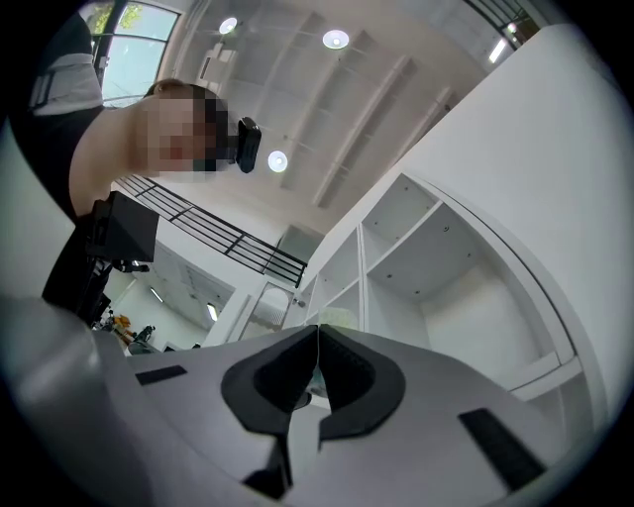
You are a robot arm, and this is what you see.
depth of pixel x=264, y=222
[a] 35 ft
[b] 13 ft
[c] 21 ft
[b] 13 ft

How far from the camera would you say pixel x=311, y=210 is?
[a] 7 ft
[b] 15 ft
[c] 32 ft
[b] 15 ft

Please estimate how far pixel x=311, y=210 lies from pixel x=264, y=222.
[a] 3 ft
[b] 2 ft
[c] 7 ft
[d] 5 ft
[d] 5 ft

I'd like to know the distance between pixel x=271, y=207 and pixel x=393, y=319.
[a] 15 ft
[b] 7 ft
[a] 15 ft

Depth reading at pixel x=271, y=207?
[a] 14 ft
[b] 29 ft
[a] 14 ft

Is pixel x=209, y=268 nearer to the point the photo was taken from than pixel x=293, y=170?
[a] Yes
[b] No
[a] Yes

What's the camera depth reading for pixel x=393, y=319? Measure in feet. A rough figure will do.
1 ft.

